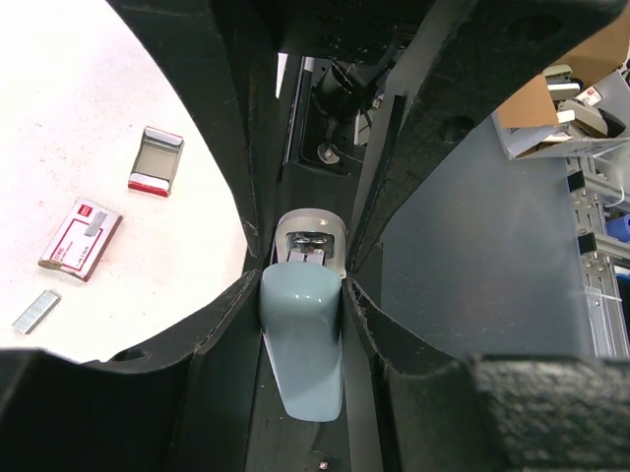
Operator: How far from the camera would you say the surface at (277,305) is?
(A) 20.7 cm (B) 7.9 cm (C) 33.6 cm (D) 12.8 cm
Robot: D
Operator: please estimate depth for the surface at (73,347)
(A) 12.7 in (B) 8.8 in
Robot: A
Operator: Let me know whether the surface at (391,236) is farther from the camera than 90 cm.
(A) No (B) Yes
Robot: A
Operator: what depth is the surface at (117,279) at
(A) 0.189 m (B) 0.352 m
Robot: B
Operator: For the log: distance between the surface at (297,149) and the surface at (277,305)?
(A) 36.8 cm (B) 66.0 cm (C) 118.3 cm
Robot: A
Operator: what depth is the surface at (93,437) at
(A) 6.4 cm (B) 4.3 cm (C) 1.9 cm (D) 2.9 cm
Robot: B
